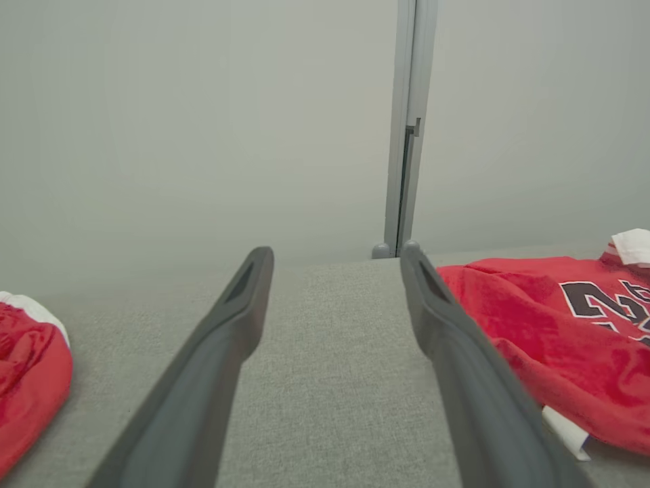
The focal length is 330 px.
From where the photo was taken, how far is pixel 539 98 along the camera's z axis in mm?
605

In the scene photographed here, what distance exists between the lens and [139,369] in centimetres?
26.8

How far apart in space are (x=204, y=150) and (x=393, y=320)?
466mm

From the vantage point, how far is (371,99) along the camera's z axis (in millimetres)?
583

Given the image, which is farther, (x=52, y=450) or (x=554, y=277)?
(x=554, y=277)

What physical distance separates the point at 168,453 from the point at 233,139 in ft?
1.958

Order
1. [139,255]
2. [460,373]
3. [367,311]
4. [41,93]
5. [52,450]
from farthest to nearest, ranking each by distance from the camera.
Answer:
[139,255] > [41,93] > [367,311] > [52,450] > [460,373]

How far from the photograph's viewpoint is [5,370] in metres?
0.234

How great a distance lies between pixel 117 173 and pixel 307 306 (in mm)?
478

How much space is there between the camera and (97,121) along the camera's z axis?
0.557m

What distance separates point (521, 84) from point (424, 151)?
0.220 metres

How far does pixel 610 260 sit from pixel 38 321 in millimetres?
602

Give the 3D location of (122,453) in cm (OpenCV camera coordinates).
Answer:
(-3.2, 3.3, 5.3)

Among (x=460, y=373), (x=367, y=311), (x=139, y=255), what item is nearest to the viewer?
(x=460, y=373)

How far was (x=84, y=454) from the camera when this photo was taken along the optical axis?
8.17 inches

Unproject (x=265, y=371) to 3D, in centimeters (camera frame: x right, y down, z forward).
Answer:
(-4.5, 9.8, 25.9)

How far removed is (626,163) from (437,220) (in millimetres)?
454

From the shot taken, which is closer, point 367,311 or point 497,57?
point 367,311

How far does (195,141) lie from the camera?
0.587 meters

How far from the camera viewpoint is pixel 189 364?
0.066 metres

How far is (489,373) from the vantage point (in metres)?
0.064

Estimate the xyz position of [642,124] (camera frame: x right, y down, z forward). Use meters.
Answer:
(0.687, -0.259, 0.642)

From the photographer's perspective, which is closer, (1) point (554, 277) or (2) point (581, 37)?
(1) point (554, 277)
